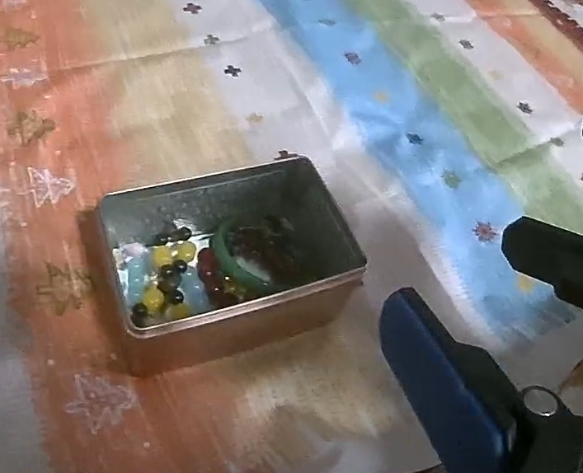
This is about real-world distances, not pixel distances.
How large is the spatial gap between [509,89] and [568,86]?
128mm

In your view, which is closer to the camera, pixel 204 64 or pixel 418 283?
pixel 418 283

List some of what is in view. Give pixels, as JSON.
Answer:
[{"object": "green bangle", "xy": [232, 264]}, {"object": "open metal tin", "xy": [319, 275]}]

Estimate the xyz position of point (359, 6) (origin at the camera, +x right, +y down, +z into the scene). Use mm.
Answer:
(93, -274, 572)

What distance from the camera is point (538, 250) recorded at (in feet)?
0.46

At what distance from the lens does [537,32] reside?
0.67 m

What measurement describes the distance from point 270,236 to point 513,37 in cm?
51.6

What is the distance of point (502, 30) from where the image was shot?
2.094ft

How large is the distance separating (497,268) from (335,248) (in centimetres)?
16.4

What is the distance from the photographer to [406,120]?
0.47 metres

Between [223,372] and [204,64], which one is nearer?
[223,372]

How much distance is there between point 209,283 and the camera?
0.33 meters

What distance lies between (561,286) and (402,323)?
58 mm

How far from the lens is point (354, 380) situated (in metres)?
0.31

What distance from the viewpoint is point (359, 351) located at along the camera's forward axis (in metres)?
0.32

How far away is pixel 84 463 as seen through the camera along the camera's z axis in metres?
0.24

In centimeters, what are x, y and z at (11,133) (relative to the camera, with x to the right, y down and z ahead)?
(-22.0, -7.9, 35.1)
